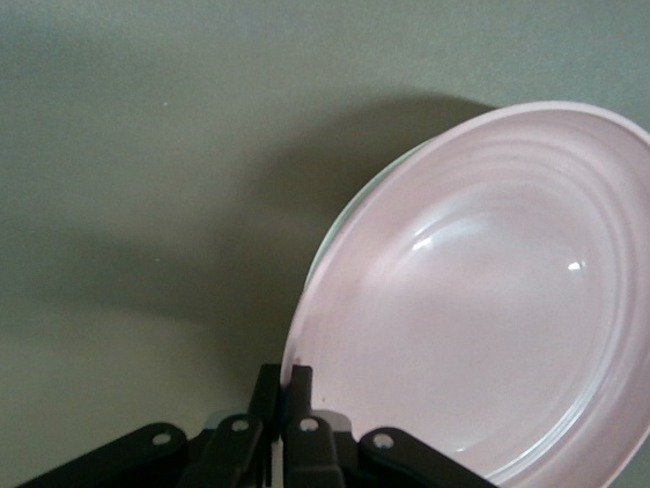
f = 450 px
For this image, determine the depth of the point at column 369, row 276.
6.5 inches
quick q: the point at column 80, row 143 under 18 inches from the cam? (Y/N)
Y
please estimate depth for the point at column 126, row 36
6.9 inches
